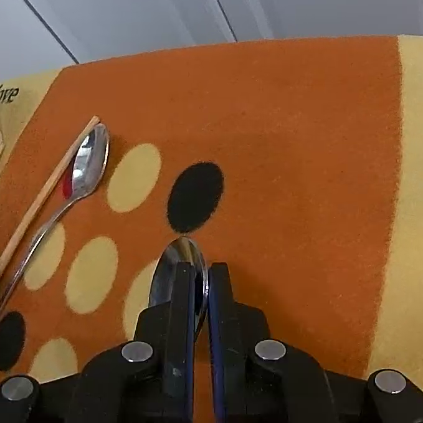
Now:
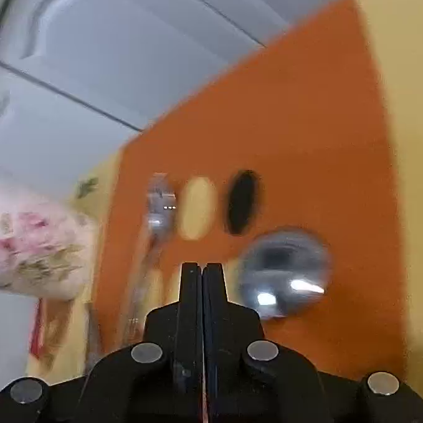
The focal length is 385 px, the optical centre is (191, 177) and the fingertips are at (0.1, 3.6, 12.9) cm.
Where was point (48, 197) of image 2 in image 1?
out of view
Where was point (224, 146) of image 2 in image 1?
[189, 125]
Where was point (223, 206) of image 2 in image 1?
[167, 189]
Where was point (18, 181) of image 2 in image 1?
out of view
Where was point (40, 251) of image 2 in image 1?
out of view
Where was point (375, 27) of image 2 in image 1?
[408, 88]
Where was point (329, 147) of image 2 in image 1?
[318, 184]
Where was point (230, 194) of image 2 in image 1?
[177, 179]
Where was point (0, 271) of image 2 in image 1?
out of view
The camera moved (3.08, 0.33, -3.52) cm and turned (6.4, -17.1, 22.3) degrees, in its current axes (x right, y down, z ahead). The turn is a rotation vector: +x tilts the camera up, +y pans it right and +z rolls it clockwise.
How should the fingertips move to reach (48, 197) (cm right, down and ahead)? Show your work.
Same point in image 1: out of view, so can't triangulate
Depth by eye ≈ 33.9 cm
Right of the camera ≈ -13.3 cm
Down from the camera ≈ 1.9 cm
From the fingertips = (right, down, depth) - fingertips = (-13.3, 1.9, 33.9) - (0.1, 3.6, 12.9) = (-13.4, -1.7, 21.0) cm
Would closing now pinch that exact spot? no
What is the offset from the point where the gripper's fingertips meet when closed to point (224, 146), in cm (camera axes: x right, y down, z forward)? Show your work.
Same point in image 1: (189, 125)
Lens distortion: small
With the camera's turn undone = (189, 125) rotated by (-6.4, 17.1, -22.3) degrees = (292, 149)
Shift in x = 292 - 224 = 68 px
Pixels from centre = 292 - 191 = 101 px
Depth = (focal length * move right - pixels from centre * move ahead) / shift = (385 * 3.08 - 101 * (-3.52)) / 68 = (1185.8 - (-355.52)) / 68 = 1541.32 / 68 = 22.7 cm
Right of the camera = (x - centre x) * depth / focal length = (224 - 191) * 22.7 / 385 = 1.9 cm
Down from the camera = (y - centre y) * depth / focal length = (146 - 177) * 22.7 / 385 = -1.8 cm
From the fingertips = (right, down, depth) - fingertips = (1.9, -1.8, 22.7) - (0.1, 3.6, 12.9) = (1.8, -5.4, 9.8) cm
Would closing now pinch that exact spot? no
